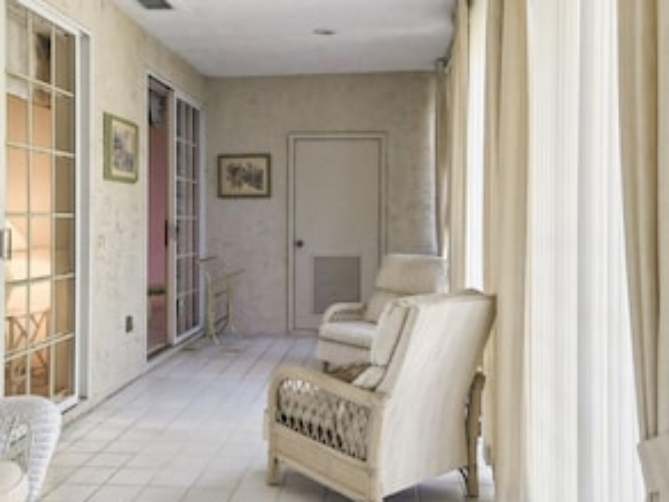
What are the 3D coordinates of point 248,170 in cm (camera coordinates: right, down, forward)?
(-96, -91, 711)

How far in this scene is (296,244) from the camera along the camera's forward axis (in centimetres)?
712

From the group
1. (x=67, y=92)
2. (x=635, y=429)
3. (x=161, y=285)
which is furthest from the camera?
(x=161, y=285)

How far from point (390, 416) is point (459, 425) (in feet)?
1.53

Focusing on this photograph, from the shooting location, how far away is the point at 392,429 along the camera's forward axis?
2.67m

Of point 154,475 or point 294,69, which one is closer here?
point 154,475

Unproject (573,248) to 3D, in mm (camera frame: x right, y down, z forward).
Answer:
(764, -15, 2108)

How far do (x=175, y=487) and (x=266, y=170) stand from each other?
4.46m

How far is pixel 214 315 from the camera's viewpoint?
6.83 meters

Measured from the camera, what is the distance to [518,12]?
8.40ft

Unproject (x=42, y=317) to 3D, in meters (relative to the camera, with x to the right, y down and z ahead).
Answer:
(-1.73, 0.38, 3.84)

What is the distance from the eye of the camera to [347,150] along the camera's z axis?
701 centimetres

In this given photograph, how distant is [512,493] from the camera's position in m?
2.77

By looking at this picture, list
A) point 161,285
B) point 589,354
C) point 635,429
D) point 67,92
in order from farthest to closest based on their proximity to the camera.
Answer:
point 161,285
point 67,92
point 589,354
point 635,429

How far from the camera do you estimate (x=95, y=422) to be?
4005 mm

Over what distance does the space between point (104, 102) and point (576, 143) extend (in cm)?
340

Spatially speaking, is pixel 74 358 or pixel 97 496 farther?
pixel 74 358

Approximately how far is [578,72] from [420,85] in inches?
198

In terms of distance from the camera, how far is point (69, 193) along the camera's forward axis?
4.11 meters

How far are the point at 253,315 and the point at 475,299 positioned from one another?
4.70 meters

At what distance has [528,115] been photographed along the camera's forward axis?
102 inches

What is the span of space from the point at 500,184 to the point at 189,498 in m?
1.94
